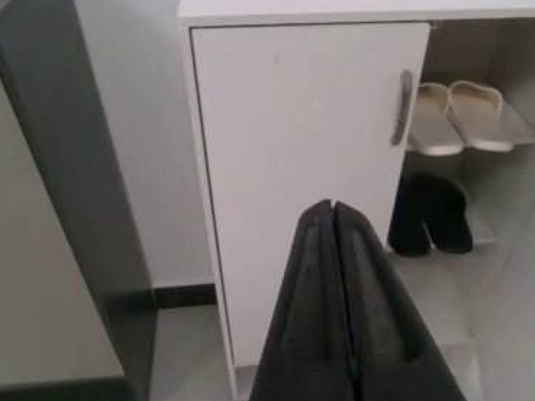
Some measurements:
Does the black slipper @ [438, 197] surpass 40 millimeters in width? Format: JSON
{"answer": true}
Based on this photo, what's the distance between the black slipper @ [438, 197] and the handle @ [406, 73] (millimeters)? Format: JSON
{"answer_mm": 418}
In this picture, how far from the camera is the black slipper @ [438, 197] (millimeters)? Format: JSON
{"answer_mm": 900}
